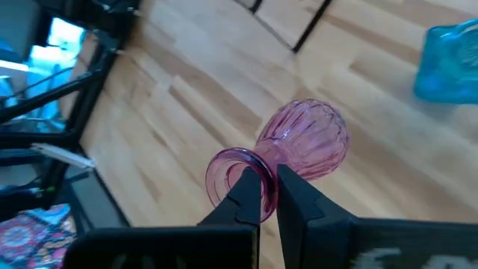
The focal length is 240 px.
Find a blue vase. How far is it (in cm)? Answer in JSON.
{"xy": [447, 75], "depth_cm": 21.2}
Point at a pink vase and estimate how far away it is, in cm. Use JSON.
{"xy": [302, 140], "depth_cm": 12.9}
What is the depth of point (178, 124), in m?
0.512
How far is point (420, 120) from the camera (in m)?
0.301
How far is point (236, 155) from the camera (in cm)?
10.4
